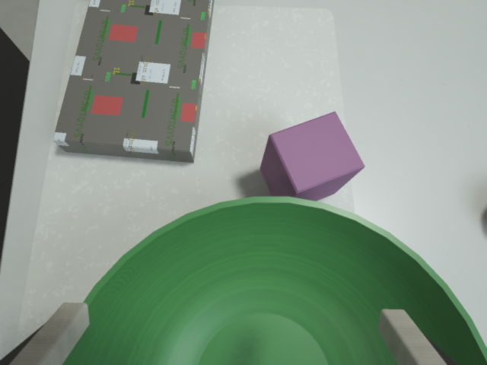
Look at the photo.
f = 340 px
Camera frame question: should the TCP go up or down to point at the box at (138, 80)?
Up.
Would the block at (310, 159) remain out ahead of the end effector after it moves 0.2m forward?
No.
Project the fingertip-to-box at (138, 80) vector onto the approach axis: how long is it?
0.15m.
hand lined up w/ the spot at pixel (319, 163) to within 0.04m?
No.
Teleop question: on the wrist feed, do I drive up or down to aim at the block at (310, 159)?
Up.
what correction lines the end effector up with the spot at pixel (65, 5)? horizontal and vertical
Left 0.14m and up 0.14m.
